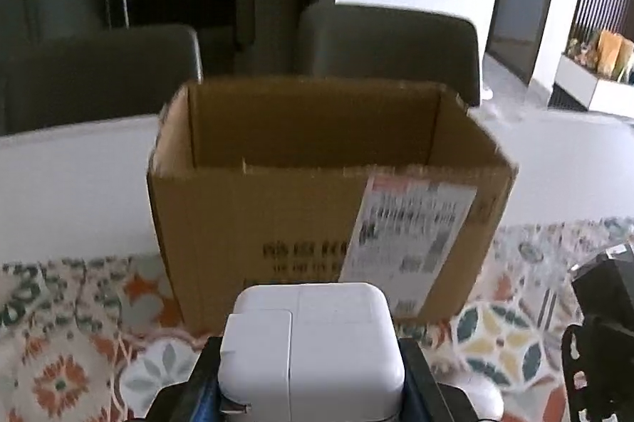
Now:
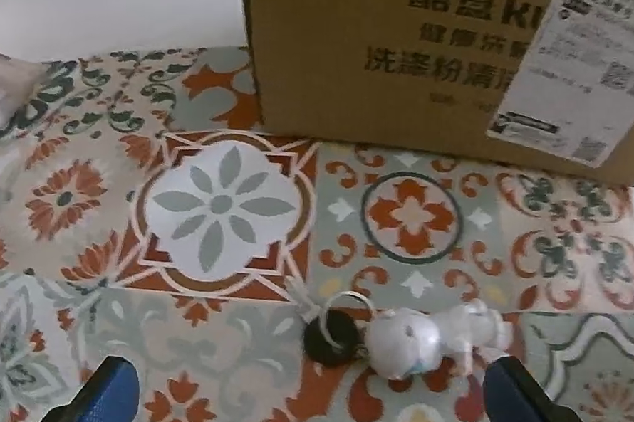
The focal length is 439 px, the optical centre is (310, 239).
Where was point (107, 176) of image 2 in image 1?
[87, 368]
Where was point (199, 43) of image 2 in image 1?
[127, 249]
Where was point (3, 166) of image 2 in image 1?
[4, 359]
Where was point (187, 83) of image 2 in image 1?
[126, 290]
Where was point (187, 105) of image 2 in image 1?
[130, 310]
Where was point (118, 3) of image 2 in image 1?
[55, 203]
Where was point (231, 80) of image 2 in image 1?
[156, 287]
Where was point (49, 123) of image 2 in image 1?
[30, 324]
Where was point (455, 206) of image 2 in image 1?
hidden
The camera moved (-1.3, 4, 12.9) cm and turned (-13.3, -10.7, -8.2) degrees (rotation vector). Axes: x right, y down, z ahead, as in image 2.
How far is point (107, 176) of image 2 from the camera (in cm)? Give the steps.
Same point in image 1: (87, 368)
Lens distortion: too large to triangulate
Depth ≈ 22.1 cm
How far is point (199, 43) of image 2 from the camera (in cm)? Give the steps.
Same point in image 1: (127, 249)
Lens distortion: too large to triangulate
Depth ≈ 29.4 cm
